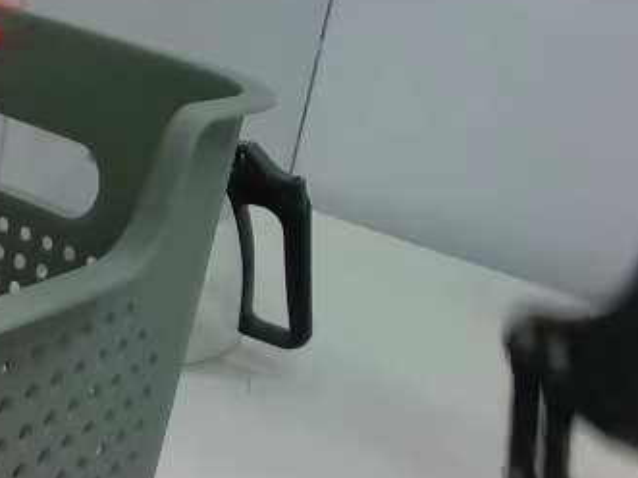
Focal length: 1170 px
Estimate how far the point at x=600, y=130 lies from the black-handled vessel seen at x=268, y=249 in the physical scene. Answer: 27.5 cm.
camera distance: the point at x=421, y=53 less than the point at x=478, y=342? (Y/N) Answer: N.
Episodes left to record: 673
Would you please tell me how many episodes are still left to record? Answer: 673 episodes
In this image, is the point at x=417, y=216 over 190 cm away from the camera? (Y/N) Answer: N.
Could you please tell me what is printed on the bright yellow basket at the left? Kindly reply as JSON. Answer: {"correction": "The basket at the left is grey-green, not bright yellow, and no printing is visible on it; it has rows of small holes."}
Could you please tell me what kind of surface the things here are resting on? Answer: A plain white surface
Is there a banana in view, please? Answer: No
